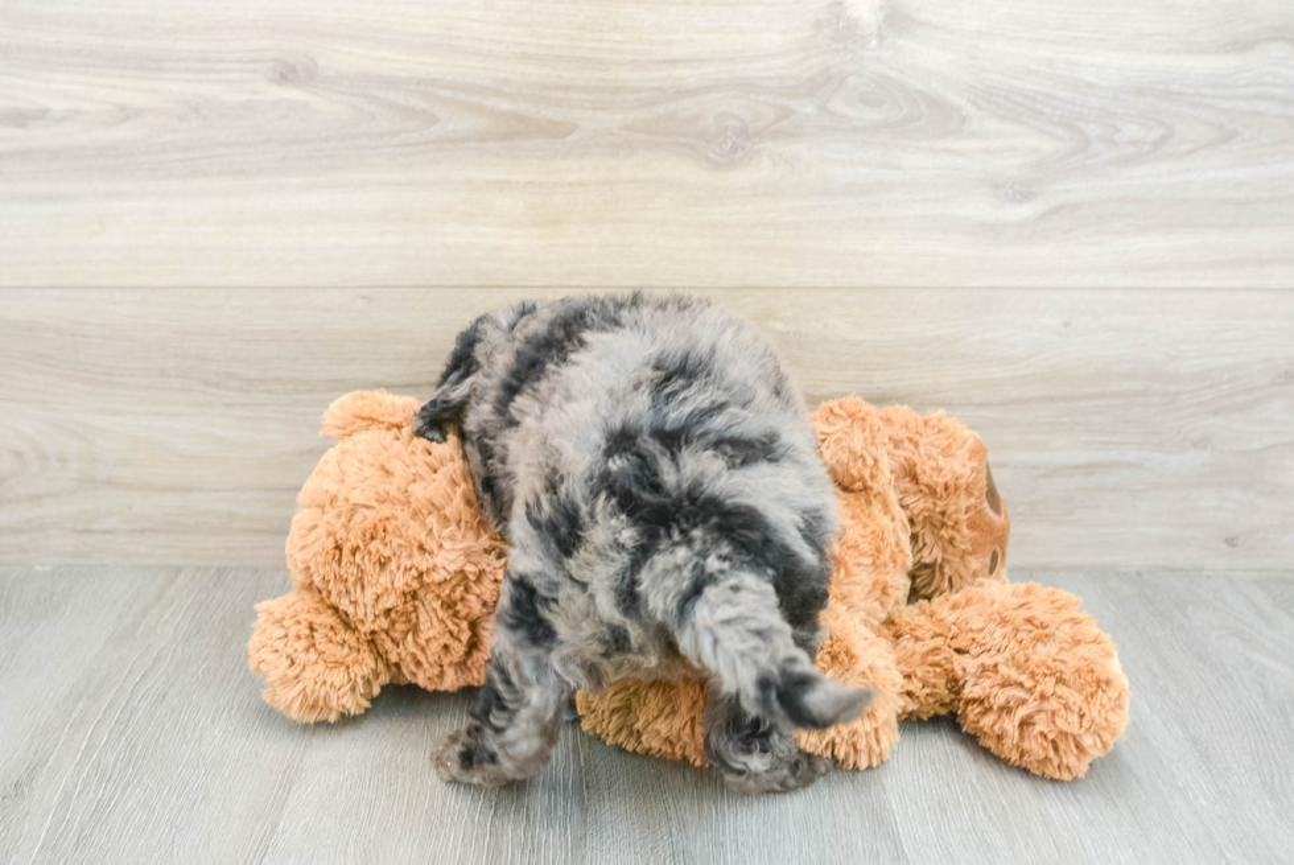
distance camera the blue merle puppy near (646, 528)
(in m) 0.523 m
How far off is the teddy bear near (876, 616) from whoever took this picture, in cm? 67.9 cm
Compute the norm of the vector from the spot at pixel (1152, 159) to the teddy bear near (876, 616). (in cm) 34.3 cm
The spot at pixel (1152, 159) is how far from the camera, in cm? 74.6 cm
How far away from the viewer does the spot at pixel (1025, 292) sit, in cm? 76.9 cm
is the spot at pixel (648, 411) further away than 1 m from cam no
